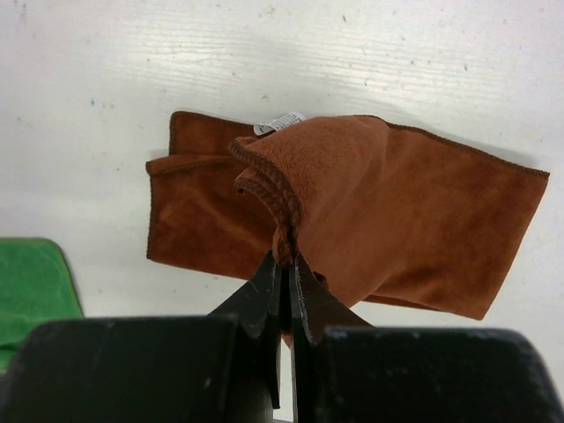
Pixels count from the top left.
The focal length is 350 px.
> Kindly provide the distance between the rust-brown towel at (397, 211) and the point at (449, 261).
roughly 7.5cm
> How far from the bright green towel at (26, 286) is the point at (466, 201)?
roughly 46.8cm
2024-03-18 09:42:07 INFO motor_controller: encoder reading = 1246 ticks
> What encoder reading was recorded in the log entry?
1246 ticks
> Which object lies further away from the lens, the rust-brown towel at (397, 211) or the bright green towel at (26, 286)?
The bright green towel, by depth.
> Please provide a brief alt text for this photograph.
Gripper above a brown cloth
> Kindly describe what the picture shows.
A black gripper is positioned over a rumpled brown cloth lying on a white surface, with part of a green item visible at the left edge.
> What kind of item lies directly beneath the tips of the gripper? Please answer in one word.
Cloth
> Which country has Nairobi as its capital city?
Kenya
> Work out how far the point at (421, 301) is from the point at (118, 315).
It's about 33.1cm.
